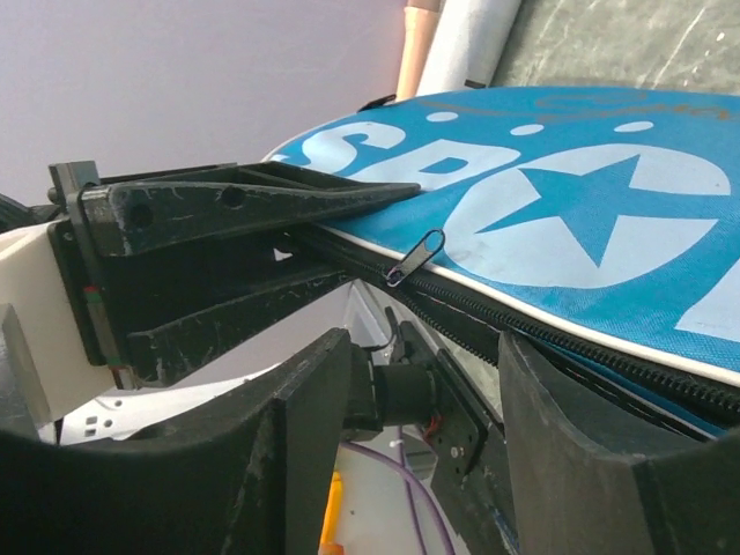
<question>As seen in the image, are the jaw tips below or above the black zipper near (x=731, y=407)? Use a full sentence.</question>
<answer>In the image, the jaw tips are above the black zipper near (x=731, y=407).</answer>
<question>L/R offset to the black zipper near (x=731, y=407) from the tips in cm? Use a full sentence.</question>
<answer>For the fingers to line up with the black zipper near (x=731, y=407), the hand should shift 6.6 cm to the right.</answer>
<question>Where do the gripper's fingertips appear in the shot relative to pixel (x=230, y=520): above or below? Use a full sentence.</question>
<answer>The gripper's fingertips appear above pixel (x=230, y=520) in the shot.</answer>
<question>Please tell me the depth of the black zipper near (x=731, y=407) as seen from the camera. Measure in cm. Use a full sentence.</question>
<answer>The camera is separated from the black zipper near (x=731, y=407) by 10.4 cm.</answer>
